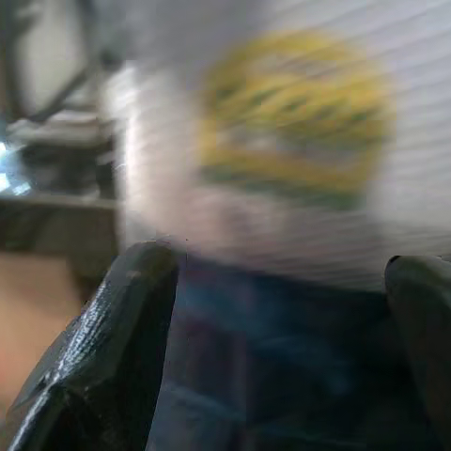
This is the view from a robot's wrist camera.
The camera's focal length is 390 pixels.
Need depth of the blurred yellow sticker at (298, 116) from the camera. Answer in centimetres. Answer in JSON.
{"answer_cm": 16.6}
Edge to edge, how wide is the blurred yellow sticker at (298, 116)? Answer in centimetres. Answer in JSON.
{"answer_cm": 8.2}
